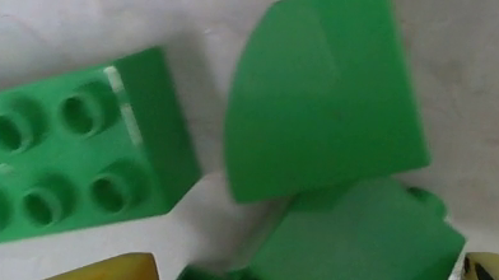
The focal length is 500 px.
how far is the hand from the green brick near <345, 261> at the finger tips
0.4 in
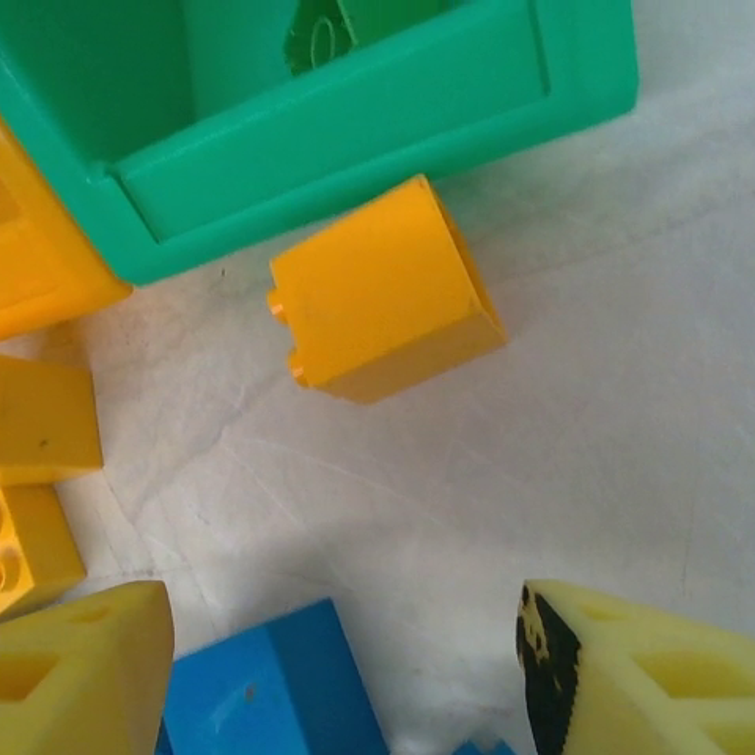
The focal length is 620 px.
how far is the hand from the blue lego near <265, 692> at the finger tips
1.7 in
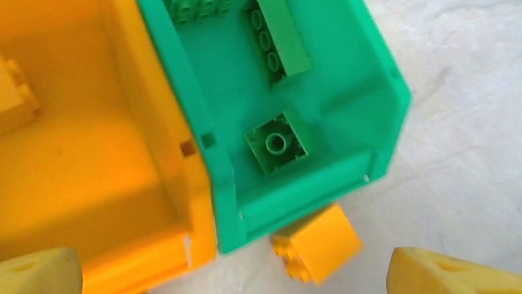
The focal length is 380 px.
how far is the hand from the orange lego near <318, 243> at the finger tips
5.6 in
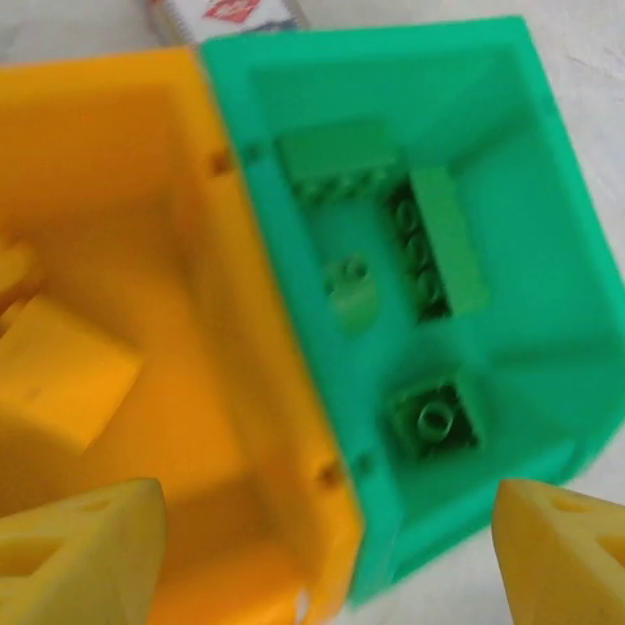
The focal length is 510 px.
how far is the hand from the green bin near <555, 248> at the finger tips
5.6 in
